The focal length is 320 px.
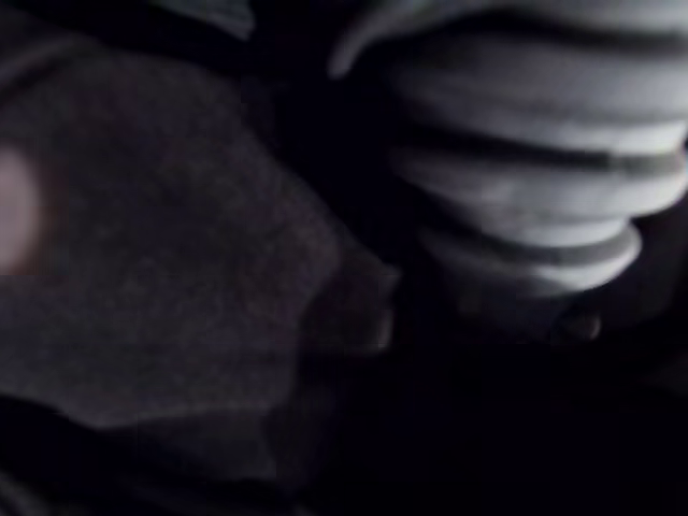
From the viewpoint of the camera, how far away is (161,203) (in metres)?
0.088

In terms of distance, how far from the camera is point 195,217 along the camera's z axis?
3.42 inches

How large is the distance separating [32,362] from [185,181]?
5.8 centimetres

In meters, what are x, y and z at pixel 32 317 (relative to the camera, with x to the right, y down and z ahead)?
(-0.079, 0.012, 0.080)

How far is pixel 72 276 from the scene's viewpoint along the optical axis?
9.7 cm

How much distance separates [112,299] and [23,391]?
0.099 feet

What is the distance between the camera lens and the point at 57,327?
83 mm

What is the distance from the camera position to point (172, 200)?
8.7cm

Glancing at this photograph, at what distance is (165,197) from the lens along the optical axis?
0.088 meters

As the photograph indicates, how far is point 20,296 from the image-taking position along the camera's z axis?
0.085 metres

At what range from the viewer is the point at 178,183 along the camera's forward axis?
87mm

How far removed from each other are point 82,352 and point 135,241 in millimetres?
32

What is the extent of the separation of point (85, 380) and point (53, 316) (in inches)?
0.73

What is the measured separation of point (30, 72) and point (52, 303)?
0.194ft

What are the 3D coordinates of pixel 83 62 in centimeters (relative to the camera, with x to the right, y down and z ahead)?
(-7.0, -5.4, 8.4)

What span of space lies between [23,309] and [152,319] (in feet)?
0.099

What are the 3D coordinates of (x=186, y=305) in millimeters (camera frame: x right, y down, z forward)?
(-43, 10, 85)

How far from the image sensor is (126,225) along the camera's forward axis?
0.094 meters
